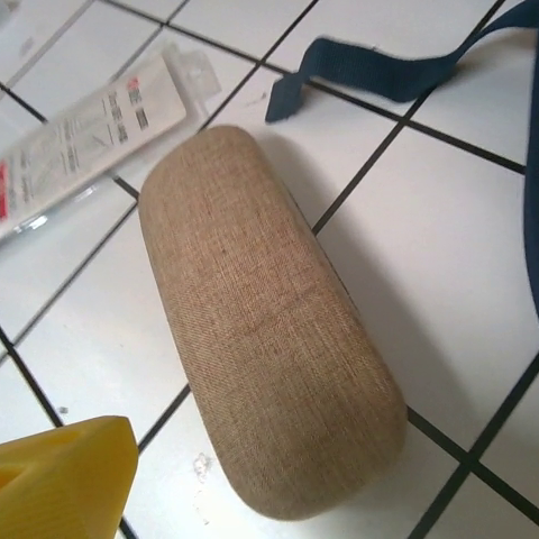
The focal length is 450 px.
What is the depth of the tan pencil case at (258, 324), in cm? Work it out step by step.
Physical size ≈ 6.0 cm
Opposite edges: (182, 365), (341, 280)
Apparent size = √((341 − 182)² + (365 − 280)²) = 180 px
Distance from the camera = focal length × physical size ÷ apparent size = 450 × 6.0 ÷ 180 = 15.0 cm
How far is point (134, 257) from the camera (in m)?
0.22
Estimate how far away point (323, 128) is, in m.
0.21
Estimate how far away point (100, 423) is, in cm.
8.4
